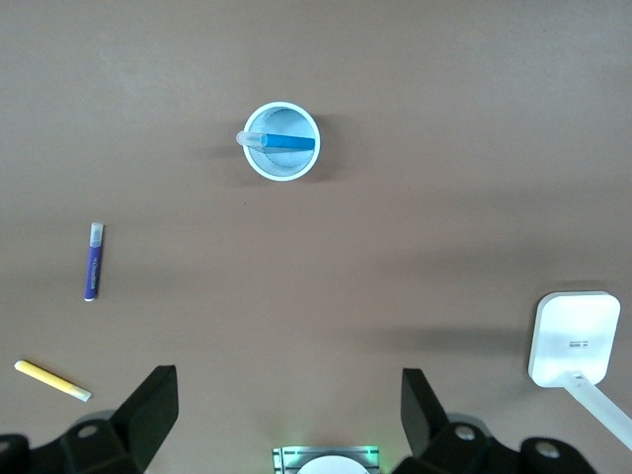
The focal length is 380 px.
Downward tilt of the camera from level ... 73 deg
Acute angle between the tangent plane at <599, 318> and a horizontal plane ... 1 deg
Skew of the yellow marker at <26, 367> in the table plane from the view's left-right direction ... 31 deg
